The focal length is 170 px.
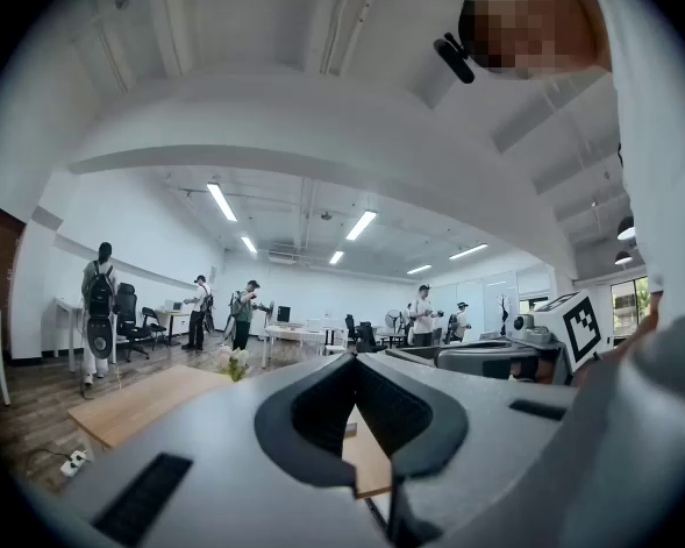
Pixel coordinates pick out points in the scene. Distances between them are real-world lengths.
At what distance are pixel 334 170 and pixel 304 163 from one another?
0.680 feet

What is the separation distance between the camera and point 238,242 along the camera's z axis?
550.3cm

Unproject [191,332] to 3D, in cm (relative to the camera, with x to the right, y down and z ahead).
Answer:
(-336.8, 130.5, 316.4)

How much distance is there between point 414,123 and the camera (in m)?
1.203

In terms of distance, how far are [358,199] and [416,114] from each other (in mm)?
2292

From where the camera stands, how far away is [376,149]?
43.24 inches

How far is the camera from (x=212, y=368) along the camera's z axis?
2.430 meters

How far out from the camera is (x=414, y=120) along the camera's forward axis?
1206 millimetres

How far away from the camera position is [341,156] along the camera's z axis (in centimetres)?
102.7

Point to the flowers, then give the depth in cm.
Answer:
(232, 367), 58.6 cm

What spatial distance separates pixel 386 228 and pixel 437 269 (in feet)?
9.251

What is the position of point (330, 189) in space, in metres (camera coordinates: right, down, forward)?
(-0.233, -1.639, 3.188)

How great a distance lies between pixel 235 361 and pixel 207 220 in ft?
16.536

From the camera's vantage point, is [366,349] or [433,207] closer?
[433,207]

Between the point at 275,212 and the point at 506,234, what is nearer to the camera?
the point at 506,234

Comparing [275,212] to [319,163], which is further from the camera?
[275,212]

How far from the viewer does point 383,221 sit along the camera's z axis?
13.879 ft

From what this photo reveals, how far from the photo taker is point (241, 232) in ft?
16.115
